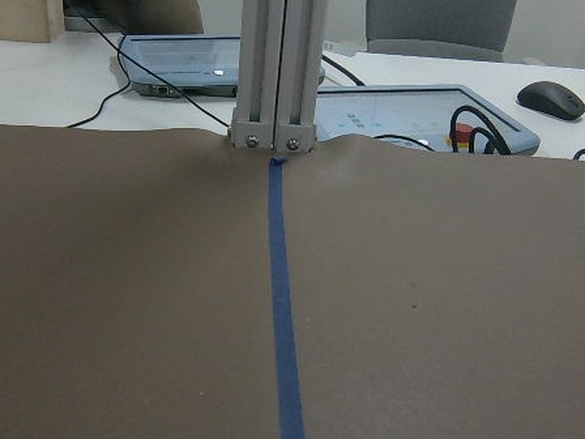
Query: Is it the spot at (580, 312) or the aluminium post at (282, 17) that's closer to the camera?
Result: the spot at (580, 312)
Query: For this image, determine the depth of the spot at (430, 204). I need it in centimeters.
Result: roughly 44.8 centimeters
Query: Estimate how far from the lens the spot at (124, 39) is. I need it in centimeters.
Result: roughly 100.3 centimeters
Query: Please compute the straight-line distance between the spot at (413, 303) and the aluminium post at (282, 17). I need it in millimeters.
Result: roughly 232 millimeters
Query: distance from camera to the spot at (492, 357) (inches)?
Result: roughly 12.4 inches
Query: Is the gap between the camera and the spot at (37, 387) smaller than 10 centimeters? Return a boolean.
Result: false
